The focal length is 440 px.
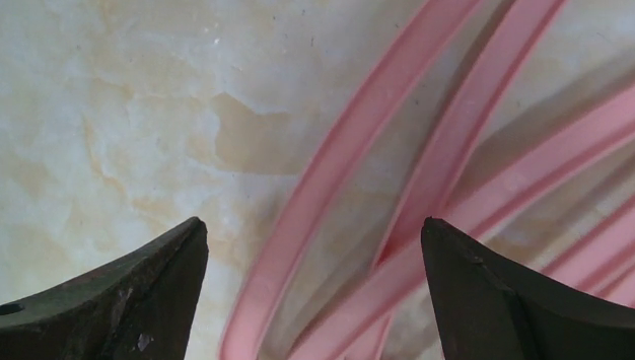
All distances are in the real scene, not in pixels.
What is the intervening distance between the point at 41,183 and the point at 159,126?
0.194 ft

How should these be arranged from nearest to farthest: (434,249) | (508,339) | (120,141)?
1. (508,339)
2. (434,249)
3. (120,141)

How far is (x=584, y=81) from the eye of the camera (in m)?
0.154

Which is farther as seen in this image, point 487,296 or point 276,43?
point 276,43

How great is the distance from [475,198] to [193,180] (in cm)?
11.0

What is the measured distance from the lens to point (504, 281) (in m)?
0.089

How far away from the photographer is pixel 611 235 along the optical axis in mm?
155

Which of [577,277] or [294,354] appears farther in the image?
[294,354]

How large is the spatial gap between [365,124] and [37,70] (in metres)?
0.135

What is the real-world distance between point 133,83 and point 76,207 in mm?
59

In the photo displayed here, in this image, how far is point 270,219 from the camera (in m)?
0.178

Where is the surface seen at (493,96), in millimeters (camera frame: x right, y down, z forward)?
(65, -31, 158)

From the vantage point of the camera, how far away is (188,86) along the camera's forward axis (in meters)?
0.171

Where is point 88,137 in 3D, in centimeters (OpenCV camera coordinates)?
(-9.3, -1.8, 18.0)

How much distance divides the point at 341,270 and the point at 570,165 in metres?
0.094

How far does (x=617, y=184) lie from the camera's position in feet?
0.528

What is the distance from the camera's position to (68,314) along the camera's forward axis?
0.072 metres

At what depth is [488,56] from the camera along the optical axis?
15.6 centimetres

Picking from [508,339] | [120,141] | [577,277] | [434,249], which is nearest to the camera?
[508,339]

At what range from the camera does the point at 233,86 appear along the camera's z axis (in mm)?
169

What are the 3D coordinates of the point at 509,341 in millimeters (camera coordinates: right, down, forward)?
(36, 30, 81)

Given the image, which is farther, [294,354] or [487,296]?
[294,354]

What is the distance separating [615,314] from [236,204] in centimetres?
13.7
